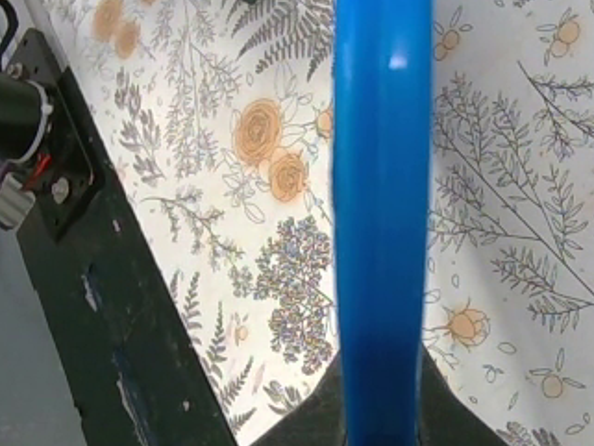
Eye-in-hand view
Judge whether the point at column 478, row 409 lies more than 20 centimetres away from the camera. Answer: Yes.
Give the 3D distance separating the point at column 478, row 409 and the point at column 361, row 41. In centimetres, please. Use a full sentence. Answer: From the point at column 478, row 409 to the point at column 361, row 41 it is 26.7 centimetres.
Which one's nearer, the point at column 361, row 41 or the point at column 200, row 60? Use a full sentence. Answer: Checking the point at column 361, row 41 against the point at column 200, row 60, the one with less depth is the point at column 361, row 41.
closest to cam between the point at column 206, row 391 and the point at column 448, row 111? Use a full sentence. Answer: Of the point at column 206, row 391 and the point at column 448, row 111, the camera is closer to the point at column 448, row 111.
